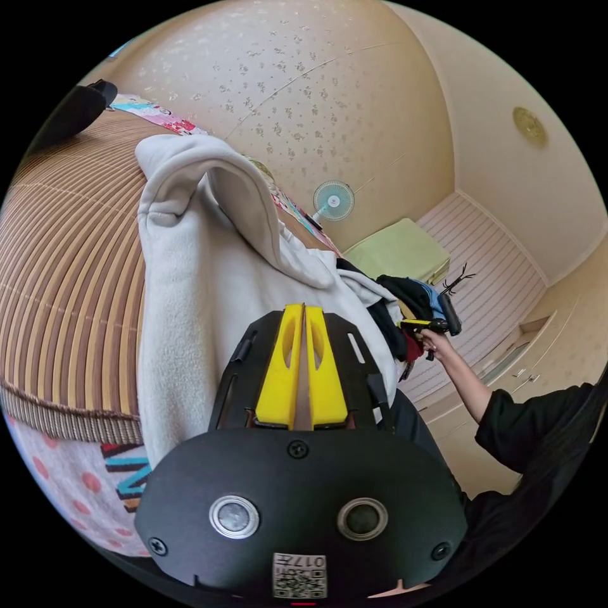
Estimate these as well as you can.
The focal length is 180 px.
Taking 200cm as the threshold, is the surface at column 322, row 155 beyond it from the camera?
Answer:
no
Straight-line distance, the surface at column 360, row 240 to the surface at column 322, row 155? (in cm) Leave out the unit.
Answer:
126.0
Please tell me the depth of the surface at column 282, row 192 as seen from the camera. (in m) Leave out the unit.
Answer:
1.388
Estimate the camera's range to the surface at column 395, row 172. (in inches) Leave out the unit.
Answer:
59.3
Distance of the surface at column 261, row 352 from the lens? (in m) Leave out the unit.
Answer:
0.086
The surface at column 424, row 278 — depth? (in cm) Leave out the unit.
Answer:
188.5
